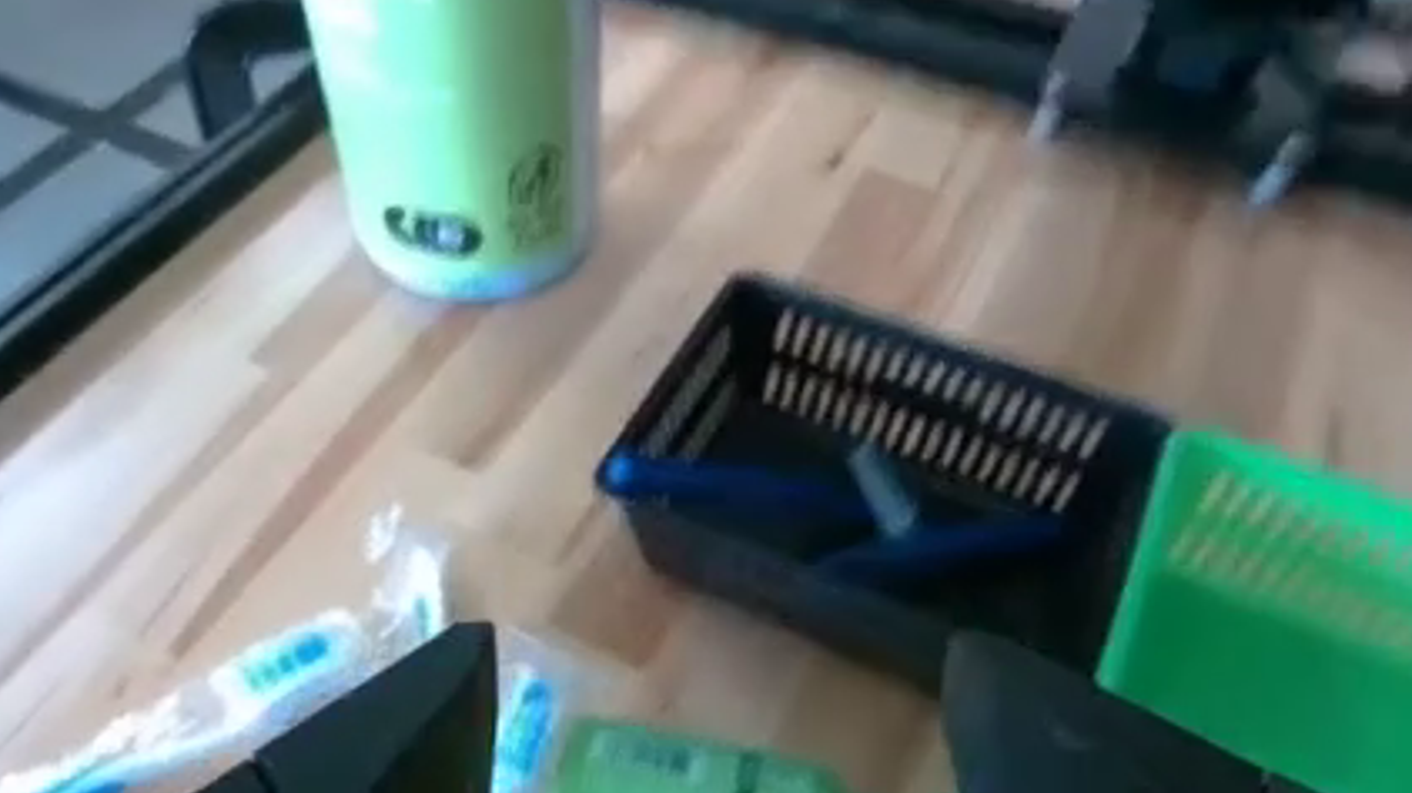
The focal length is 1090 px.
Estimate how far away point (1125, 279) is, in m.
0.47
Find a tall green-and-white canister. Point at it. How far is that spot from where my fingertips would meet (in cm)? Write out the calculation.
Where the fingertips would meet: pixel (726, 696), depth ≈ 11.0 cm
Tall green-and-white canister: pixel (446, 81), depth ≈ 37.2 cm
Forward = object depth − fingertip depth = 37.2 − 11.0 = 26.2 cm
Right of the fingertips ≈ -7.2 cm
Down from the fingertips ≈ -16.5 cm
Distance = √(forward² + right² + down²) = √(26.2² + (-7.2)² + (-16.5)²) = 31.8 cm
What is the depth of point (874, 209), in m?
0.50
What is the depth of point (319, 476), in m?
0.40
